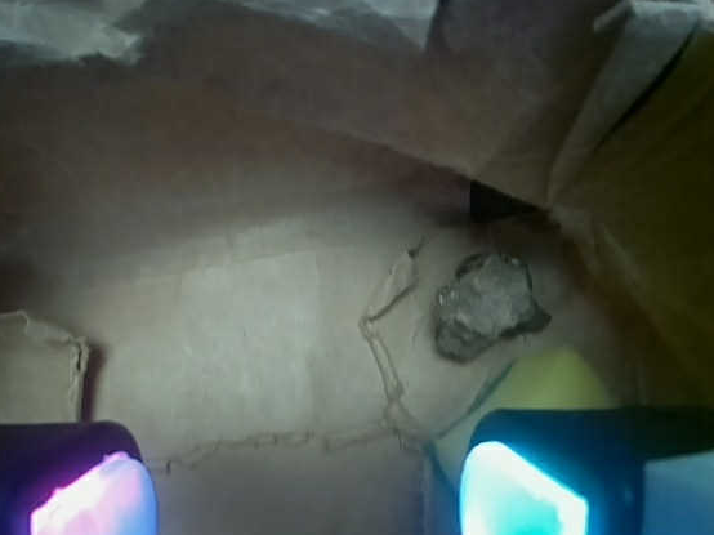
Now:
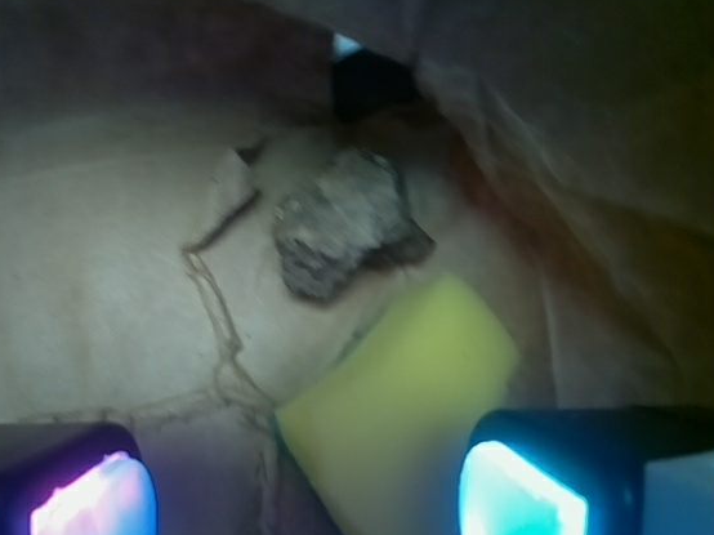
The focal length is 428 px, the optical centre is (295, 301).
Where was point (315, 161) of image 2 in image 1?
[456, 253]
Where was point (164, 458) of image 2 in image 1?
[347, 470]
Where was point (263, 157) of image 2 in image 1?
[420, 253]
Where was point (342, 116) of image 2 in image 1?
[476, 218]
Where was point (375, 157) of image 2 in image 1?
[511, 260]
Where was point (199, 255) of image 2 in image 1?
[373, 323]
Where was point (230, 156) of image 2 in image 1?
[403, 256]
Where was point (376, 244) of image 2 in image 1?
[514, 325]
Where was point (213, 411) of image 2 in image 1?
[383, 438]
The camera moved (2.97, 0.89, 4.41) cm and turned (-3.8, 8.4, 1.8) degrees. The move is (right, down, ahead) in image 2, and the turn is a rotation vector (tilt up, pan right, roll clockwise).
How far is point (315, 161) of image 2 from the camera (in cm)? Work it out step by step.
In image 1: (456, 253)
Lens distortion: small
Without the rotation = (456, 253) rotated by (3.8, -8.4, -1.8) degrees = (387, 223)
Shift in x = 387 - 315 = 72 px
Pixels from centre = 387 - 295 = 92 px
Depth = (focal length * move right - pixels from centre * move ahead) / shift = (428 * 2.97 - 92 * 4.41) / 72 = (1271.16 - 405.72) / 72 = 865.44 / 72 = 12.0 cm
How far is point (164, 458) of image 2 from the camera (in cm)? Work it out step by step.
In image 1: (347, 470)
Lens distortion: small
Without the rotation = (347, 470) rotated by (3.8, -8.4, -1.8) degrees = (288, 436)
Shift in x = 288 - 164 = 124 px
Pixels from centre = 288 - 295 = -7 px
Depth = (focal length * move right - pixels from centre * move ahead) / shift = (428 * 2.97 - (-7) * 4.41) / 124 = (1271.16 - (-30.87)) / 124 = 1302.03 / 124 = 10.5 cm
